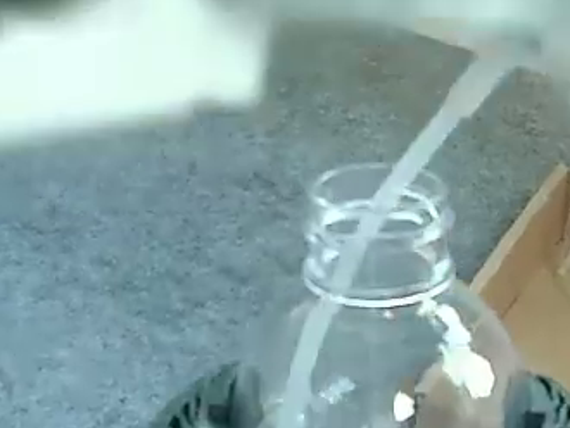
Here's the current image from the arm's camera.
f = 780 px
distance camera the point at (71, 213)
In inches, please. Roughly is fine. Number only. 16
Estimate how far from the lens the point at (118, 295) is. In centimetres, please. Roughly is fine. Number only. 36
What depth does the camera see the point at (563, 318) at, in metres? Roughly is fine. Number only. 0.33
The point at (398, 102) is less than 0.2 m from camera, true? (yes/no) No.
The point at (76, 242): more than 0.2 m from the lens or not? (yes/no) Yes.
